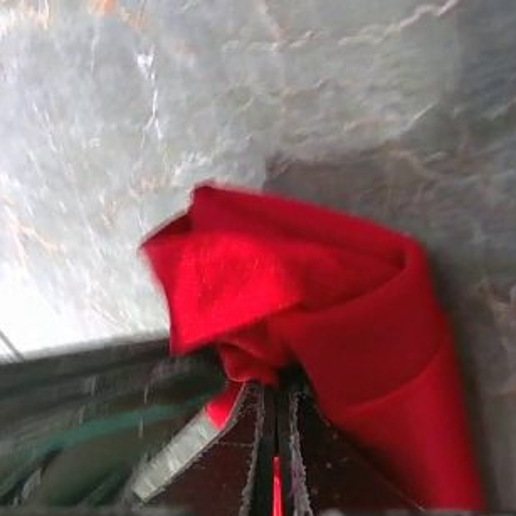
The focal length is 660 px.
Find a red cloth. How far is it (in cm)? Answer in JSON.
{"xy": [271, 279], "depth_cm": 11.8}
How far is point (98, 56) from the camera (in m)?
0.187
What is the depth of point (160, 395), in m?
0.130
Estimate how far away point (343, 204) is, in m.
0.128
